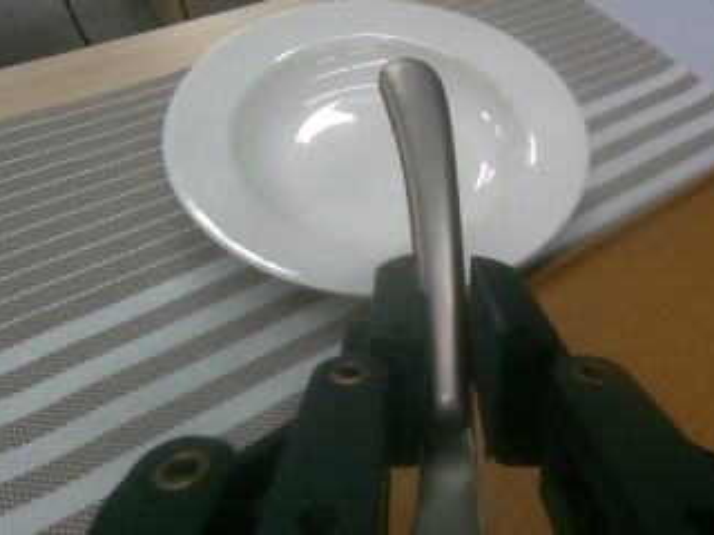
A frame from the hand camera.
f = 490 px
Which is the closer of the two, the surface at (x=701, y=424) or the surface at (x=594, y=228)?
The surface at (x=701, y=424)
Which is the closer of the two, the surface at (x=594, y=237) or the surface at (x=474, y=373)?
The surface at (x=474, y=373)
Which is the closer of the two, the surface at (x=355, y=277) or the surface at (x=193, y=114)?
The surface at (x=355, y=277)
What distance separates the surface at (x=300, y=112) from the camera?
28.0cm
